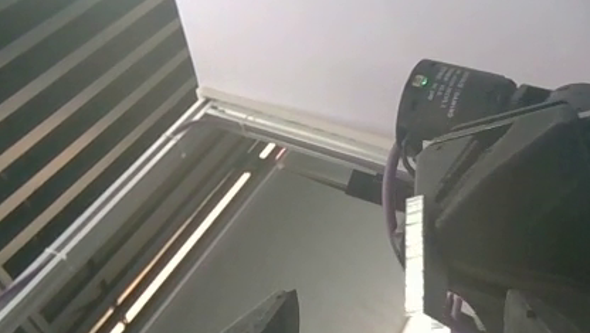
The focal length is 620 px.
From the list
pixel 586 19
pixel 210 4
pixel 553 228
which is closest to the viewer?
pixel 553 228

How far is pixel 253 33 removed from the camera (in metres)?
0.929

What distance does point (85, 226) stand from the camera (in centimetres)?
95.1

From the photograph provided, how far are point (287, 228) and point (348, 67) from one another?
2.655m

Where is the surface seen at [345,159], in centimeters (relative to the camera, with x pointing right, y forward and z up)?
(8.1, 96.3, 1.1)

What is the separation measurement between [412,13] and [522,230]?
604mm

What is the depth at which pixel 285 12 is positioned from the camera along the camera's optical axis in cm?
86.5

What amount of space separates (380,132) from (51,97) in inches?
102.56

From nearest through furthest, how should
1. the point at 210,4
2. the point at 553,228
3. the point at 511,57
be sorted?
the point at 553,228 → the point at 511,57 → the point at 210,4

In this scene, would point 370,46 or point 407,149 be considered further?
point 370,46

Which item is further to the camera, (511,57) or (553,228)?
(511,57)

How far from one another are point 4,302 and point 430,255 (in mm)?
858

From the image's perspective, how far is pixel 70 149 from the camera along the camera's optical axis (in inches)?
128.99

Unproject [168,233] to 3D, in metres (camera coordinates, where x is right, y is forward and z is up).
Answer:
(-0.700, 3.694, -0.382)

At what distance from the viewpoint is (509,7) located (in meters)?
0.670

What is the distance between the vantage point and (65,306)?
3356 mm

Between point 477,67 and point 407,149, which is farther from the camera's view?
point 477,67

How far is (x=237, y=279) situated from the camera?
11.133ft

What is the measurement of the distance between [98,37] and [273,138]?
2461mm

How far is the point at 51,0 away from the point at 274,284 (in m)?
1.711

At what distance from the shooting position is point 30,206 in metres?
3.279

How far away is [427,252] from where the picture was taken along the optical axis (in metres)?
0.157

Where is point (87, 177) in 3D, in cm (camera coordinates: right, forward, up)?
(-105.2, 343.7, -6.0)
